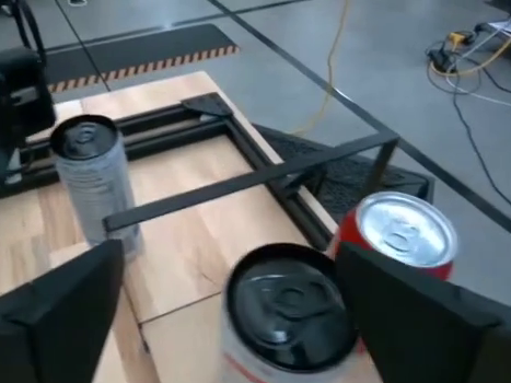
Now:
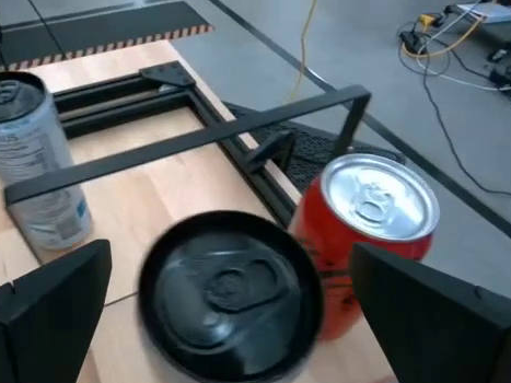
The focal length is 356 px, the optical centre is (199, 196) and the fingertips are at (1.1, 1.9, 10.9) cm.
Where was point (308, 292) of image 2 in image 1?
[349, 307]
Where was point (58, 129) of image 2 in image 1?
[125, 163]
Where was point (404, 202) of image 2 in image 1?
[427, 234]
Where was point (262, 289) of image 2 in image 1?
[316, 304]
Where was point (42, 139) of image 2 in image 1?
[113, 172]
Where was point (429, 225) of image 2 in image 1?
[449, 255]
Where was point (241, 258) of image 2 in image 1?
[300, 280]
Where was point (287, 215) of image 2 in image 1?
[319, 237]
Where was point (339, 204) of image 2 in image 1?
[371, 235]
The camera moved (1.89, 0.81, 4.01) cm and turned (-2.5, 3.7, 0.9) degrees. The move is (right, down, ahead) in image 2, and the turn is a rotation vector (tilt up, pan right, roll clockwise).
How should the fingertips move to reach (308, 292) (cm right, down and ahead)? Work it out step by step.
Same point in image 1: (349, 307)
Lens distortion: small, but the shift is too small to rely on once the turn is undone
Estimated depth ~ 10.6 cm
Right of the camera = (x - centre x) * depth / focal length = (308 - 199) * 10.6 / 356 = 3.2 cm
Down from the camera = (y - centre y) * depth / focal length = (292 - 196) * 10.6 / 356 = 2.9 cm
From the fingertips = (right, down, depth) - fingertips = (3.2, 2.9, 10.6) - (1.1, 1.9, 10.9) = (2.1, 1.0, -0.3) cm
Between the fingers? maybe
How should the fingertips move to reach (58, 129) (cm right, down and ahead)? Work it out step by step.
Same point in image 1: (125, 163)
Lens distortion: small
Corrected for the turn = (125, 163) rotated by (2.5, -3.7, -0.9) degrees = (100, 148)
Disparity in x = 100 - 58 = 42 px
Pixels from centre = 100 - 199 = -99 px
Depth = (focal length * move right - pixels from centre * move ahead) / disparity = (356 * 1.89 - (-99) * 4.01) / 42 = (672.84 - (-396.99)) / 42 = 1069.83 / 42 = 25.5 cm
Right of the camera = (x - centre x) * depth / focal length = (58 - 199) * 25.5 / 356 = -10.1 cm
Down from the camera = (y - centre y) * depth / focal length = (129 - 196) * 25.5 / 356 = -4.8 cm
From the fingertips = (right, down, depth) - fingertips = (-10.1, -4.8, 25.5) - (1.1, 1.9, 10.9) = (-11.2, -6.7, 14.6) cm
Between the fingers? no
